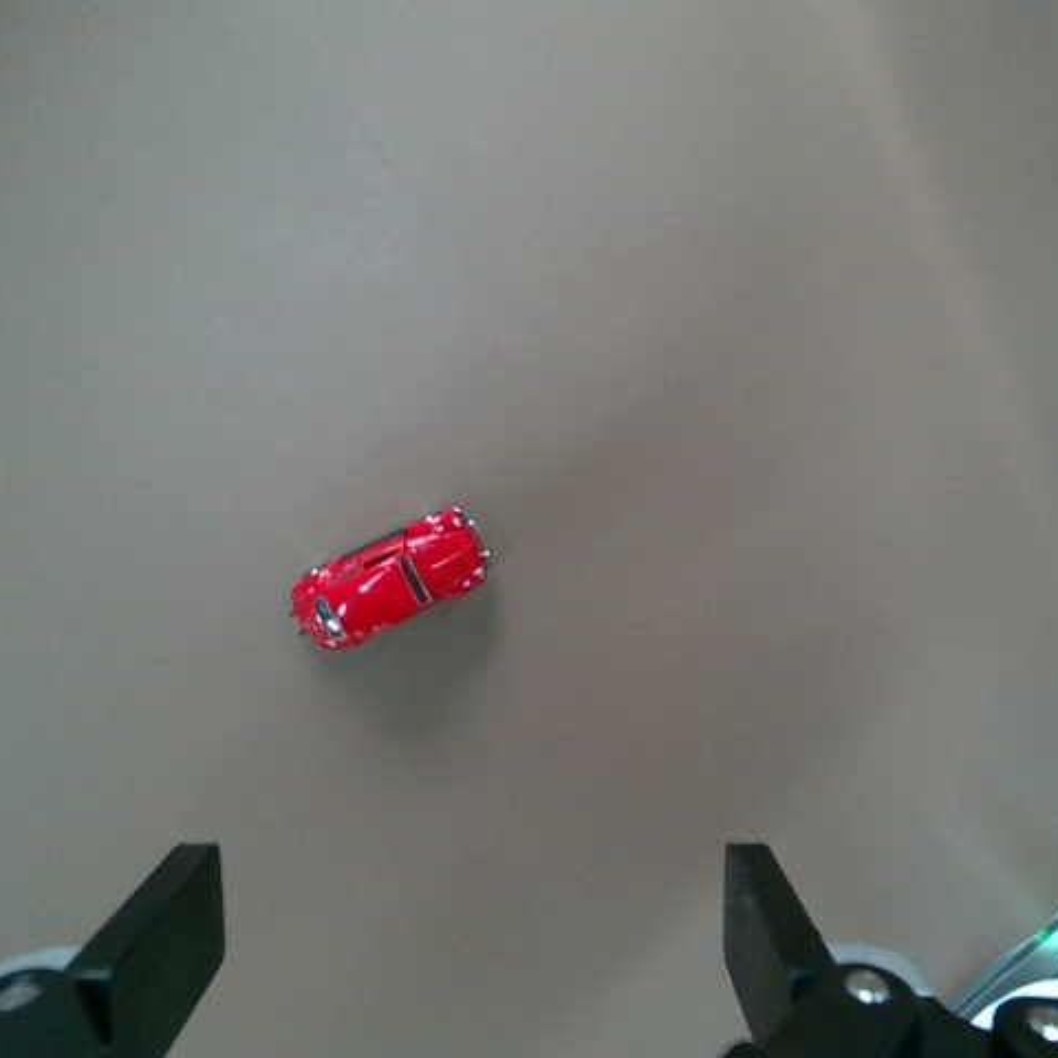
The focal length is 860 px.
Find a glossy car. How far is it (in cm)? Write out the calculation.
Pixel: (426, 563)
Edges: (300, 622), (481, 539)
Apparent span = sqrt((481 - 300)^2 + (622 - 539)^2) = 199 px
Physical span ≈ 10.7 cm
Distance = focal length * physical span / apparent span = 860 * 10.7 / 199 = 46.2 cm
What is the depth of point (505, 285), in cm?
46.6
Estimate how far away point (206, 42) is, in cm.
42.7
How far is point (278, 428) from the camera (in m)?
0.466
